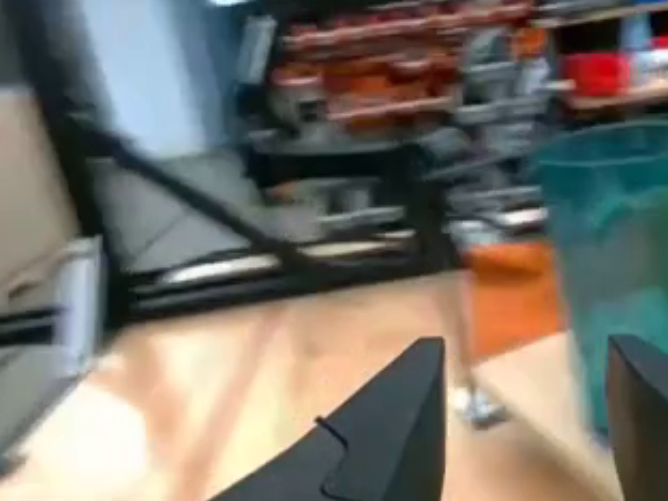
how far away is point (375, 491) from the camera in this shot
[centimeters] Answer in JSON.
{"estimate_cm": 6.1}
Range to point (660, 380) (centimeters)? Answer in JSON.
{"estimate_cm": 8.1}
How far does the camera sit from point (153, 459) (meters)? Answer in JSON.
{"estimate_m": 0.513}
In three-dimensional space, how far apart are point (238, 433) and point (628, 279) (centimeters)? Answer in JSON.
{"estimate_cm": 31.6}
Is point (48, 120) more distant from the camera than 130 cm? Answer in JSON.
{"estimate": false}
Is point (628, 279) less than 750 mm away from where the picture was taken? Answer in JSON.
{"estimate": true}
